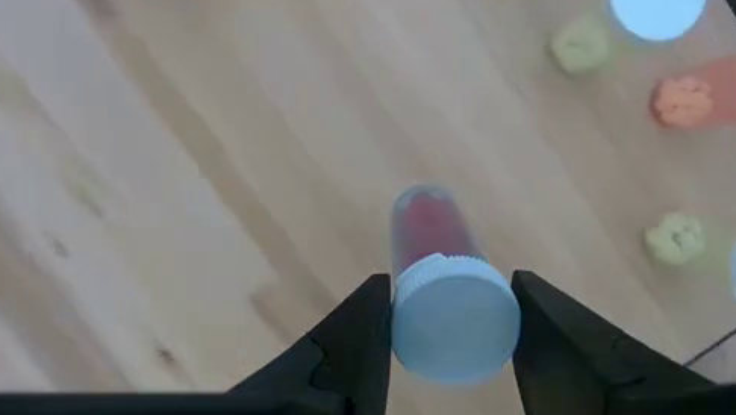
The white-capped pink vial @ 441,288: less than 40 mm from camera? No
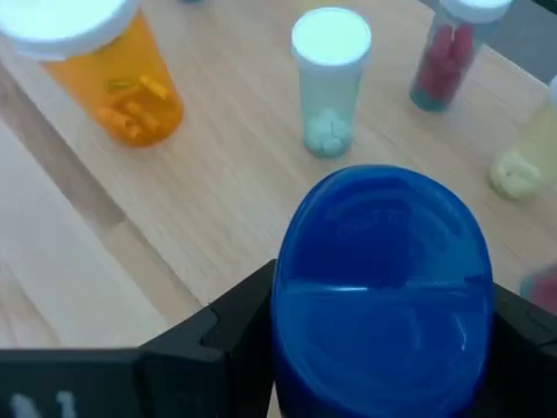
Pixel 51,100: less than 300 mm from camera? Yes
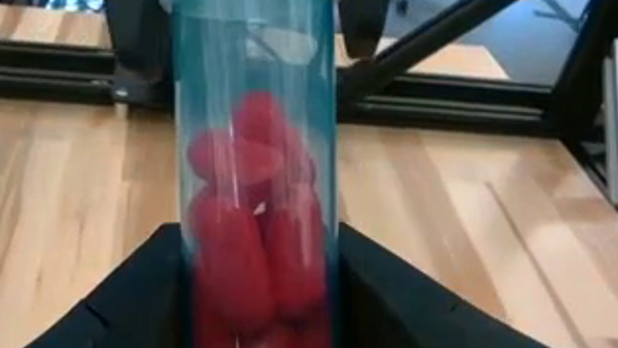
Pixel 160,179: less than 200 mm from camera? No
